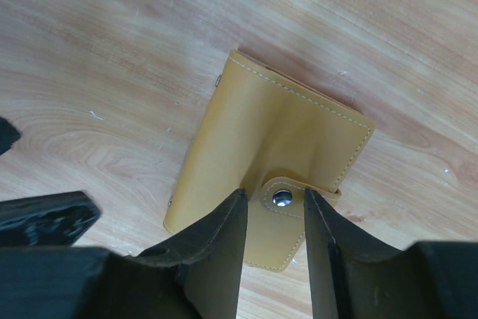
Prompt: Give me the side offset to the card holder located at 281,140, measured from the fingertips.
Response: 1 centimeter to the right

